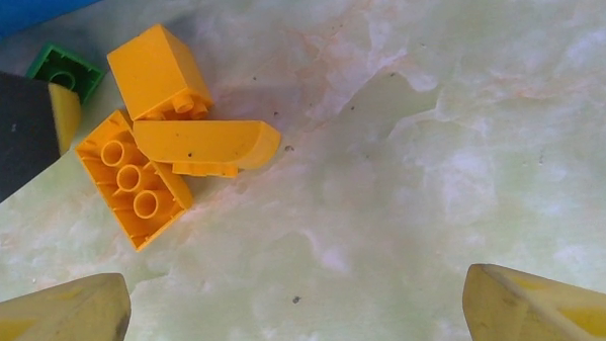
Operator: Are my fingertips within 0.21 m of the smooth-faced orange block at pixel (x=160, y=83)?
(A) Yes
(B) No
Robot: (A)
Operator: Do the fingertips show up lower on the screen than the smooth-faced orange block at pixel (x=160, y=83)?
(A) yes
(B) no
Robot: (A)
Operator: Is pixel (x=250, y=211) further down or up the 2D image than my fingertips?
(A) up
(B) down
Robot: (A)
